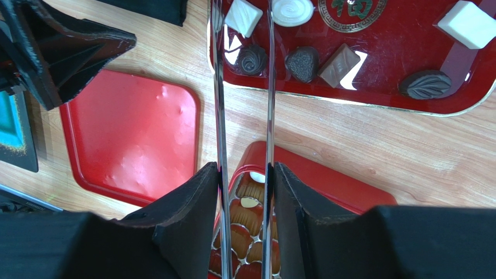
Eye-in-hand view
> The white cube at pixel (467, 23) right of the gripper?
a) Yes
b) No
a
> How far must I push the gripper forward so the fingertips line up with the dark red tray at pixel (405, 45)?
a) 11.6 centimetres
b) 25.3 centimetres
a
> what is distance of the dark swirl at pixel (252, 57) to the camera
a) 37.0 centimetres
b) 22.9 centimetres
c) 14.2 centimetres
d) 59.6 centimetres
b
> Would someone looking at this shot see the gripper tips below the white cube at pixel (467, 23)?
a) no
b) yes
b
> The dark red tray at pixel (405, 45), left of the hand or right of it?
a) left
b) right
b
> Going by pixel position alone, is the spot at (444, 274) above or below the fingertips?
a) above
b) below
b
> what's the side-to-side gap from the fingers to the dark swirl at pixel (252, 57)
0.7 centimetres right
